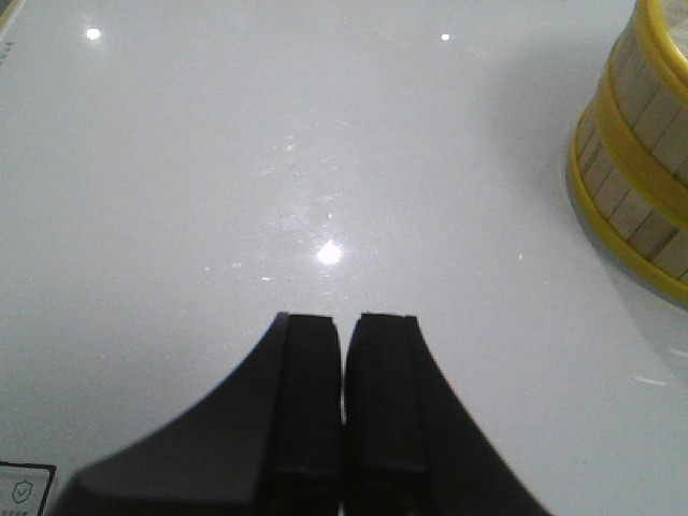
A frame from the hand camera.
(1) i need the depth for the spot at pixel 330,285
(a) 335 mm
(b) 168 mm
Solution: a
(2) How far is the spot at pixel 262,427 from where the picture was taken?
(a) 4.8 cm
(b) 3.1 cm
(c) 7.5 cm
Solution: c
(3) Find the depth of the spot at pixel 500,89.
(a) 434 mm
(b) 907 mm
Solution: a
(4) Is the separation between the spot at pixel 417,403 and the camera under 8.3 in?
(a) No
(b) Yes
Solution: b
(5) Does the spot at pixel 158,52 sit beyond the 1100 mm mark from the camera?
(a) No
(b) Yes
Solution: a
